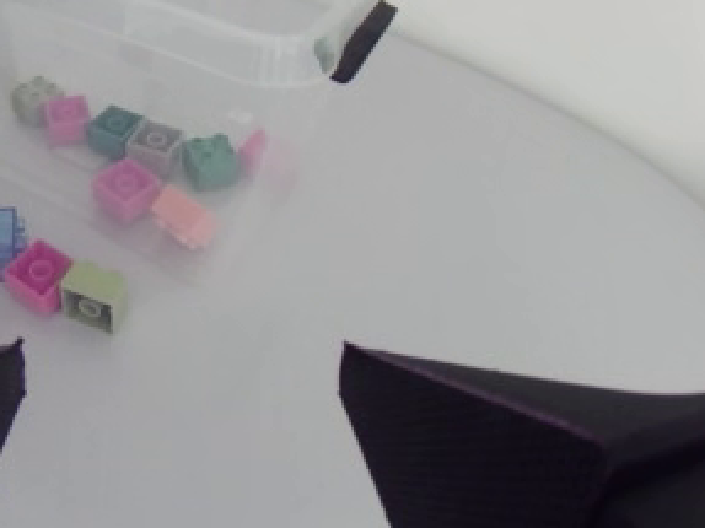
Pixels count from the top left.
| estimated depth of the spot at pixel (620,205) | 53 cm |
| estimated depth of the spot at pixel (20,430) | 23 cm |
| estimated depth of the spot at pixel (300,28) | 35 cm |
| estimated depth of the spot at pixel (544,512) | 6 cm |
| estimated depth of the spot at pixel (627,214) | 52 cm |
